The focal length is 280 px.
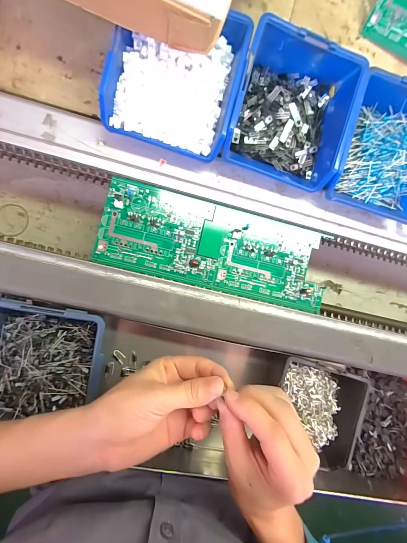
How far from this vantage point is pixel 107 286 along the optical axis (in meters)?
0.290

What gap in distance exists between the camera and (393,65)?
1.151 ft

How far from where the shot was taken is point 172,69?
274 millimetres

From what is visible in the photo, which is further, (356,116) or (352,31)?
(352,31)

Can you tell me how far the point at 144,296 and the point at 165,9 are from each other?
24.7 centimetres

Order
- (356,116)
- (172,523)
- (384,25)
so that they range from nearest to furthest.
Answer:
(172,523) < (356,116) < (384,25)

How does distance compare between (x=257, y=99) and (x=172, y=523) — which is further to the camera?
(x=257, y=99)

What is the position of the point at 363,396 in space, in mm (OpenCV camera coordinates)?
(189, 147, 330)

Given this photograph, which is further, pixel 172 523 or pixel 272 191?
pixel 272 191

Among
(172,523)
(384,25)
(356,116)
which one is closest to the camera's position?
(172,523)

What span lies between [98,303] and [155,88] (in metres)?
0.222

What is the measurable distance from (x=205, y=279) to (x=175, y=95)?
0.191 metres

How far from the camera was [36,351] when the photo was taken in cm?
29.2

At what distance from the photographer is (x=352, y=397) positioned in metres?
0.343

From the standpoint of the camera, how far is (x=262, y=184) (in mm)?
317

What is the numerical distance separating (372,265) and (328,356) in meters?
0.214

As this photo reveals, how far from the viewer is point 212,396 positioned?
0.691ft

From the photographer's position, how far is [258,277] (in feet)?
1.076

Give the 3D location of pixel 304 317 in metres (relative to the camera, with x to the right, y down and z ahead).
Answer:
(0.117, 0.054, 0.325)

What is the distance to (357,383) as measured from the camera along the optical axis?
13.39 inches

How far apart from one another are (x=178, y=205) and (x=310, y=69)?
205 mm

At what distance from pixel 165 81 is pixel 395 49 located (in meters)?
0.295

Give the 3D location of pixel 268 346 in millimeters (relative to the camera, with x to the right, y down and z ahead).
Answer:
(73, 83, 314)
